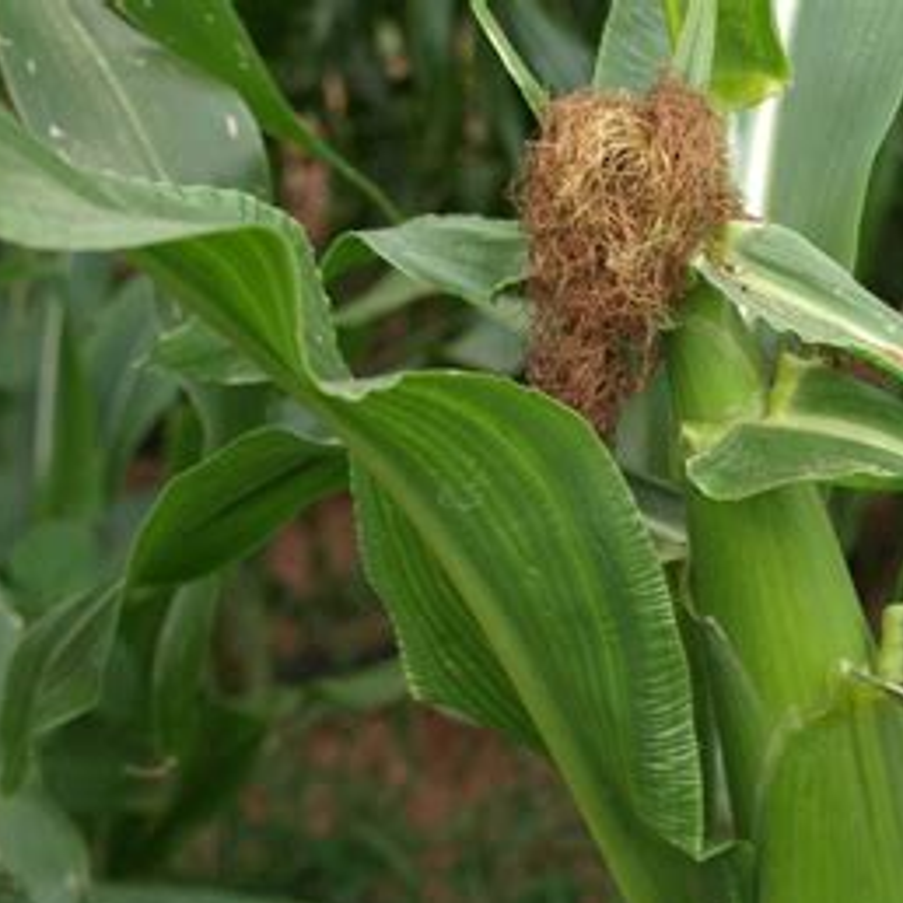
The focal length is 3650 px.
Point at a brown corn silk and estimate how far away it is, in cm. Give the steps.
Location: (617, 236)
Endpoints: (575, 407), (663, 82)
Apparent size = sqrt((663 - 575)^2 + (407 - 82)^2) = 337 px
Physical size ≈ 9.2 cm
Distance = focal length * physical size / apparent size = 3650 * 9.2 / 337 = 99.6 cm
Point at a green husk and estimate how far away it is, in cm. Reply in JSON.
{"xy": [817, 768], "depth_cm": 105.6}
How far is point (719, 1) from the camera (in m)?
1.020
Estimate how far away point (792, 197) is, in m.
1.131
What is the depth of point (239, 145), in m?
1.223
